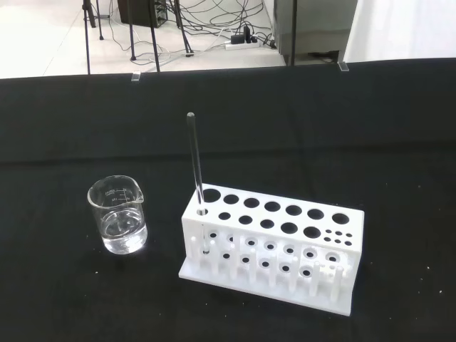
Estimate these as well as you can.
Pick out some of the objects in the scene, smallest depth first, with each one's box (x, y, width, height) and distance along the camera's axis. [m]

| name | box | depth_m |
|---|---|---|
| glass stirring rod | [187, 113, 22, 141] | 0.462 |
| white test tube rack | [179, 184, 185, 132] | 0.542 |
| clear glass beaker | [88, 175, 59, 79] | 0.642 |
| black power adapter | [244, 25, 8, 18] | 2.792 |
| power strip | [225, 41, 35, 10] | 2.800 |
| black power adapter | [231, 34, 14, 11] | 2.813 |

